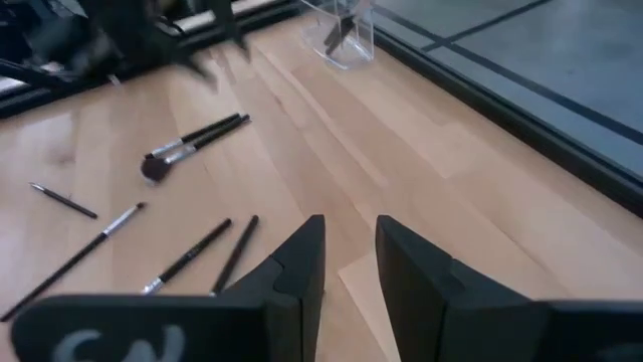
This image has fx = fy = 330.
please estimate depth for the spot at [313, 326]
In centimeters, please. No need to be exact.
8 centimeters

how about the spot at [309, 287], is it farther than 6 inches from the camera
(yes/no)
No

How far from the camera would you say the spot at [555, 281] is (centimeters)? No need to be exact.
25 centimeters

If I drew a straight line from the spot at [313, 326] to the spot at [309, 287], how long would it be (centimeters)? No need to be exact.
2 centimeters

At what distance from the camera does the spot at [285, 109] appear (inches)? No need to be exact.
18 inches

